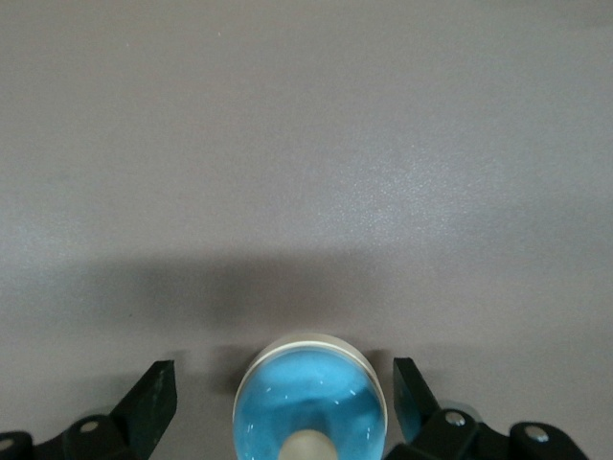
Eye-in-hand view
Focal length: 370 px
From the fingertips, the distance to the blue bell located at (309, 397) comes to 3.8 cm.
